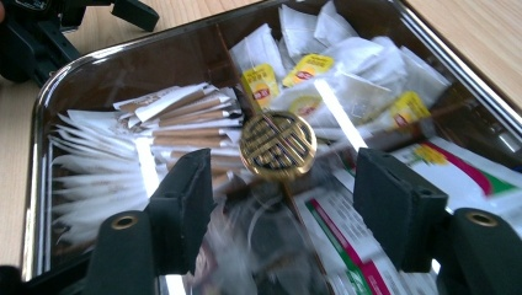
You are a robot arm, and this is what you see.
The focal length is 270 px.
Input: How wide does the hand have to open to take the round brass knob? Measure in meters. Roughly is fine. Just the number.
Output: 0.03
